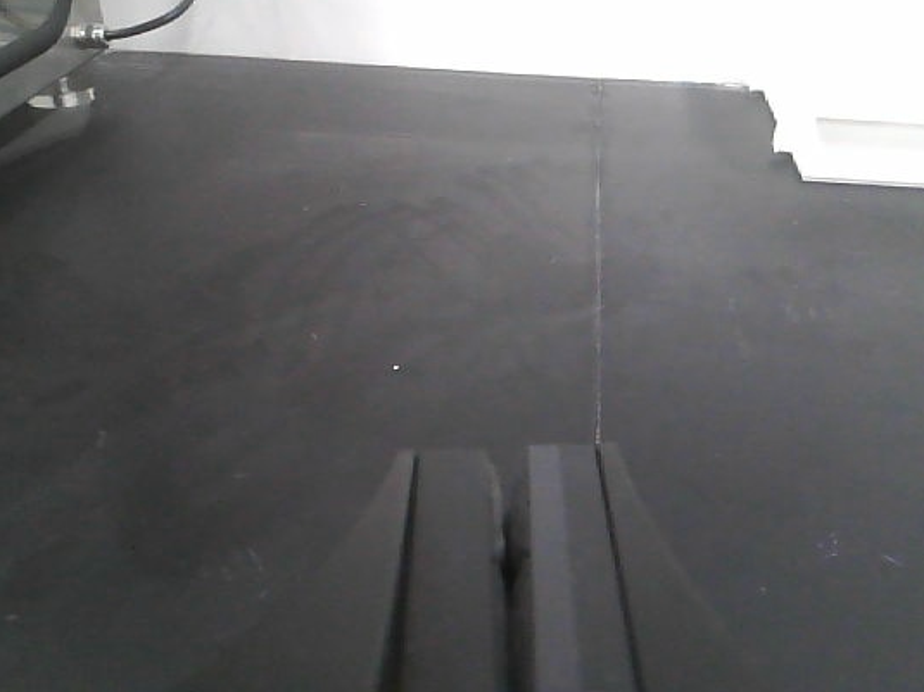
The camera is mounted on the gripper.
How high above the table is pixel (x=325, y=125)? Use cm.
0.0 cm
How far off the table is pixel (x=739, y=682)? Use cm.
17.5 cm
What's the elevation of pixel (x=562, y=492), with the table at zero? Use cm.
16.6 cm
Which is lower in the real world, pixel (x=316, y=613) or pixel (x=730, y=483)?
pixel (x=730, y=483)
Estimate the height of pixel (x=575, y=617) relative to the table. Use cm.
16.9 cm
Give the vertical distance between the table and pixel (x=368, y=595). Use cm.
16.9 cm
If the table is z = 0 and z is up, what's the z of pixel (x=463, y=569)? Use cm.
16.7 cm
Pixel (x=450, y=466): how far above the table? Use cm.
16.4 cm
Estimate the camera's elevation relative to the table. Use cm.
23.8 cm
